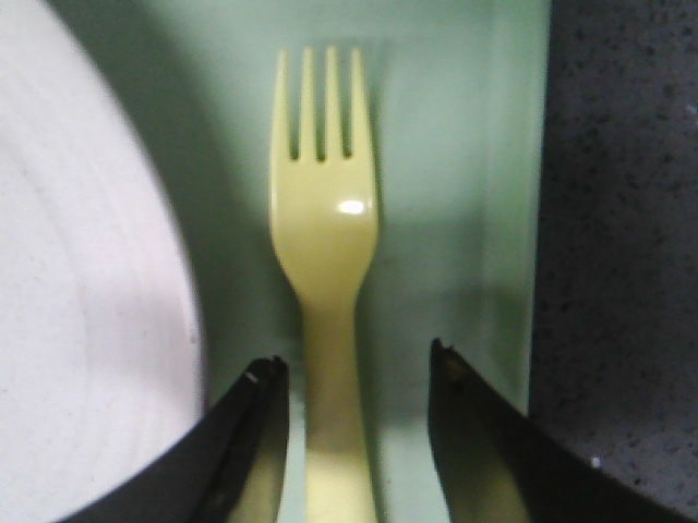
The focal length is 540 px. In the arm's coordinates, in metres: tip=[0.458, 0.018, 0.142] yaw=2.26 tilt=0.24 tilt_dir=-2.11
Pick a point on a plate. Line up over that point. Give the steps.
Plate: at (100, 354)
Spot straight below the gripper: (365, 362)
Error right in the image ≈ -0.069 m
Error up in the image ≈ 0.003 m
Image right, in the arm's axes = (cos(yaw), sin(yaw)) = (cos(2.26), sin(2.26)) = (-0.636, 0.772)
Image up, in the arm's axes = (-sin(yaw), cos(yaw)) = (-0.772, -0.636)
Move = error right · image right + error up · image up = -0.069 · (-0.636, 0.772) + 0.003 · (-0.772, -0.636) = (0.042, -0.055) m
Goal = tip + move = (0.458, 0.018) + (0.042, -0.055) = (0.500, -0.037) m
Distance to move = √(0.042² + (-0.055)²) = 0.069 m
Lined up to begin with (within 0.02 m)? 0.069 ≥ 0.02, so no
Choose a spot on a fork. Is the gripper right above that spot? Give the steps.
Fork: at (323, 213)
Spot straight below the gripper: (365, 362)
Error right in the image ≈ -0.009 m
Error up in the image ≈ 0.039 m
Image right, in the arm's axes = (cos(yaw), sin(yaw)) = (cos(2.26), sin(2.26)) = (-0.636, 0.772)
Image up, in the arm's axes = (-sin(yaw), cos(yaw)) = (-0.772, -0.636)
Move = error right · image right + error up · image up = -0.009 · (-0.636, 0.772) + 0.039 · (-0.772, -0.636) = (-0.024, -0.032) m
Goal = tip + move = (0.458, 0.018) + (-0.024, -0.032) = (0.434, -0.014) m
Distance to move = √((-0.024)² + (-0.032)²) = 0.040 m
Lined up (within 0.02 m)? 0.040 ≥ 0.02, so no
